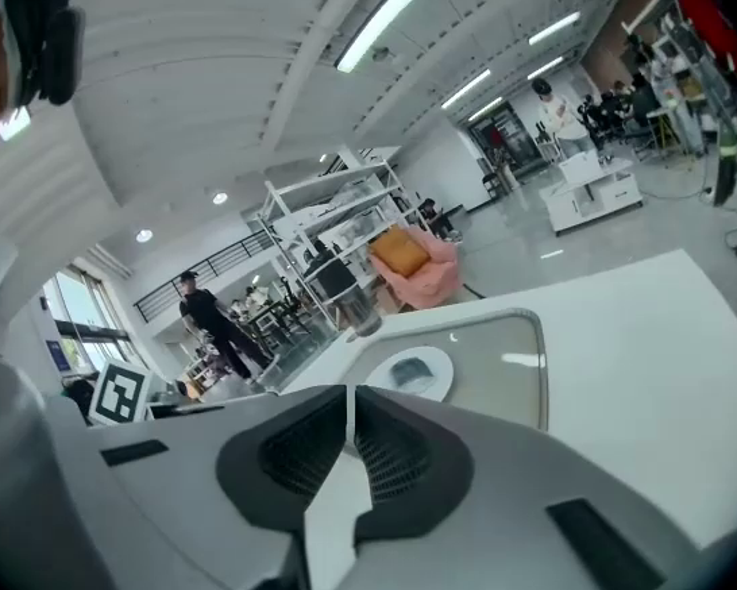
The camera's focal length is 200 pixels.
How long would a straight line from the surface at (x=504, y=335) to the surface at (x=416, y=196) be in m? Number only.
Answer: 5.95
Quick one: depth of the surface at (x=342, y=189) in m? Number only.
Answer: 2.48
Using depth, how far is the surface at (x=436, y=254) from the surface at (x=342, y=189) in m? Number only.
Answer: 1.57
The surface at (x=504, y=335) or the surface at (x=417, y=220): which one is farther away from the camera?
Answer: surface at (x=417, y=220)
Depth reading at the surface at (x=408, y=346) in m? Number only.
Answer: 0.40
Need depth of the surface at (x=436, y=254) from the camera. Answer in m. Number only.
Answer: 1.78
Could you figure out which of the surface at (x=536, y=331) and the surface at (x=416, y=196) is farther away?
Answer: surface at (x=416, y=196)
